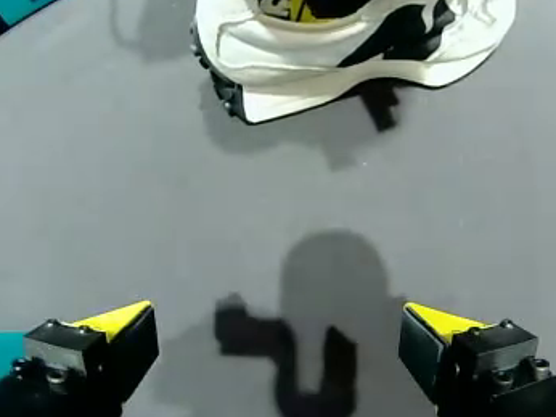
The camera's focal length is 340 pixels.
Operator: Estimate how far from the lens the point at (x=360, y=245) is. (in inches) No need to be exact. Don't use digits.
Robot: Nine inches.
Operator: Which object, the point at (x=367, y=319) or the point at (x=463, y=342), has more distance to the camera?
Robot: The point at (x=367, y=319).
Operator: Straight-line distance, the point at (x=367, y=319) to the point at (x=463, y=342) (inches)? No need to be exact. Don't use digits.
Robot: Six inches.
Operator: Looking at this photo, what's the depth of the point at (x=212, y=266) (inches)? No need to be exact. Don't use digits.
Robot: Nine inches.
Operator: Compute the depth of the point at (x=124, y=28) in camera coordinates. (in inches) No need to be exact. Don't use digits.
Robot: Eleven inches.
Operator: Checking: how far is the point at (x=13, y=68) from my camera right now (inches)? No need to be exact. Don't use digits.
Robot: Eleven inches.
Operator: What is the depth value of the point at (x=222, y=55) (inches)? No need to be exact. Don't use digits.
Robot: Seven inches.
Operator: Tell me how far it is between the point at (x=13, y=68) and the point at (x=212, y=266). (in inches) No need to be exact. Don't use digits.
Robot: Fourteen inches.
